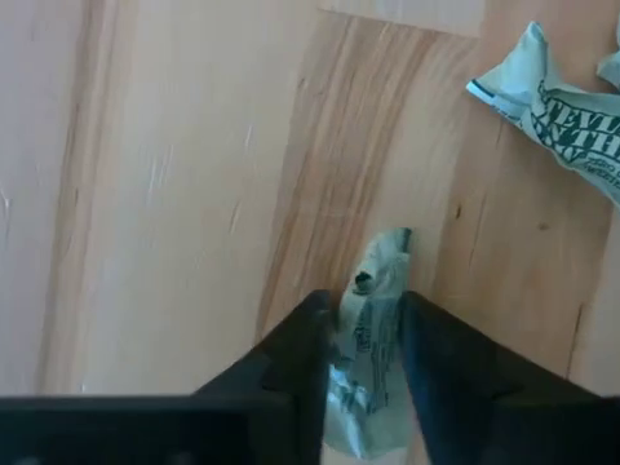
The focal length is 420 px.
Can you tell how far the surface at (368, 384) is from the camera (metres)?
Around 0.098 meters.
How far do you reckon the surface at (565, 156) is from the surface at (217, 324) (metres)?
Around 0.094 meters.
Need to know if the table at (145, 194) is further from the camera than the surface at (423, 390).
Yes.
